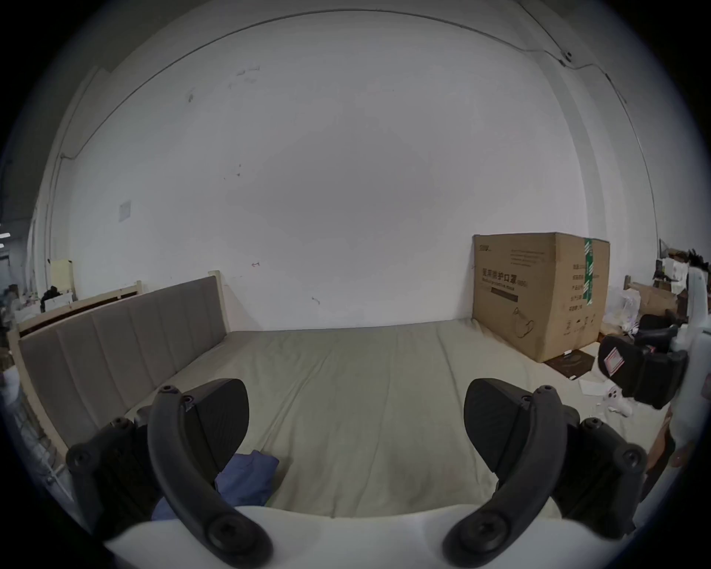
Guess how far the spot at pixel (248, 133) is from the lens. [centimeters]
roughly 94.8 cm

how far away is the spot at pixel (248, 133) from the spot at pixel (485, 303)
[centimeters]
roughly 169.7 cm

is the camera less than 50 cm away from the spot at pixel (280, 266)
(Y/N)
N

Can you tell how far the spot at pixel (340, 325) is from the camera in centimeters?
roughly 116.1 cm

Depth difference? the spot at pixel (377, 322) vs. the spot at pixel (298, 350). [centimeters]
roughly 26.6 cm

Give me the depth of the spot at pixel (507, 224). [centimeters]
roughly 106.0 cm

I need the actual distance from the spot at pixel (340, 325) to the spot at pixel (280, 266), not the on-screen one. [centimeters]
roughly 46.8 cm

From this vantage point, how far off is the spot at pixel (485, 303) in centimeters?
roughly 101.7 cm

